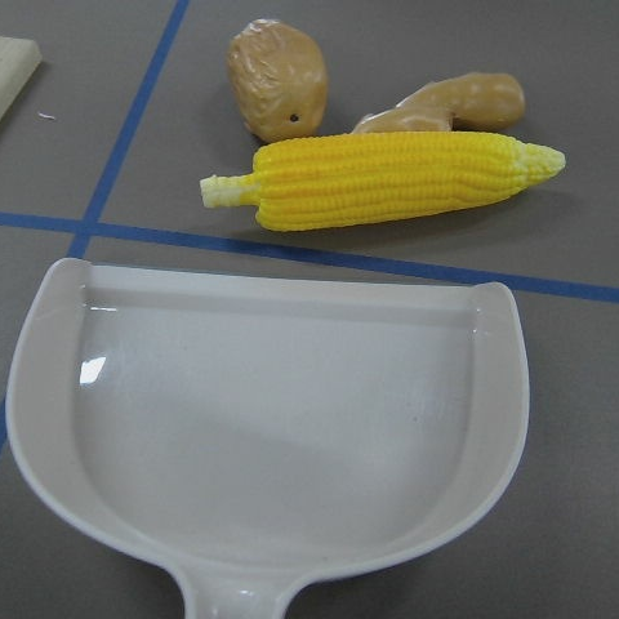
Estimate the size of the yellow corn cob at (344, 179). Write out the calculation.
Physical span ≈ 21.0 cm
Opposite edges: (201, 193), (564, 160)
Apparent span = sqrt((564 - 201)^2 + (193 - 160)^2) = 364 px
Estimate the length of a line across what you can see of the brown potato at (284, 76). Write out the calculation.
Physical span ≈ 5.9 cm
Opposite edges: (231, 86), (325, 70)
Apparent span = sqrt((325 - 231)^2 + (86 - 70)^2) = 95 px
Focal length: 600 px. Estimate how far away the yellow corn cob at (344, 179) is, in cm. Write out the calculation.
Distance = focal length * physical span / apparent span = 600 * 21.0 / 364 = 34.6 cm
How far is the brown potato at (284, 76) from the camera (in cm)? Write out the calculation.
Distance = focal length * physical span / apparent span = 600 * 5.9 / 95 = 37.3 cm
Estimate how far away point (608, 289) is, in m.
0.329
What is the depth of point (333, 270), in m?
0.341
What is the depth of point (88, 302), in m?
0.329
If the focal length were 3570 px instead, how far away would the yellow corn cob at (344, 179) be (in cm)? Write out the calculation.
Distance = focal length * physical span / apparent span = 3570 * 21.0 / 364 = 206.0 cm
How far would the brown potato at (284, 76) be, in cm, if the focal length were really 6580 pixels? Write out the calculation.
Distance = focal length * physical span / apparent span = 6580 * 5.9 / 95 = 408.7 cm
